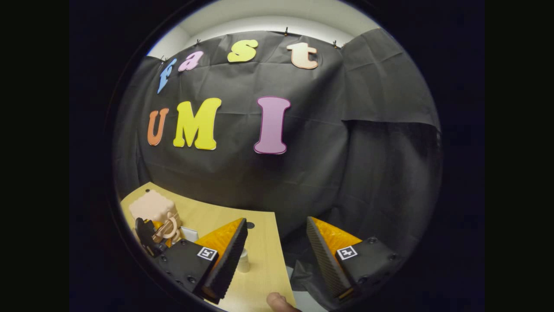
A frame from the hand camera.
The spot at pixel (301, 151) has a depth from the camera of 29.9 in.
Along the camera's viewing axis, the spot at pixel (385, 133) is 20.5 in out.
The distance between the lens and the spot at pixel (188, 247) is 2.6 in.
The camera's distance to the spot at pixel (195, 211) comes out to 26.5 in.
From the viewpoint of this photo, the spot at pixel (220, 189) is 29.7 in away.
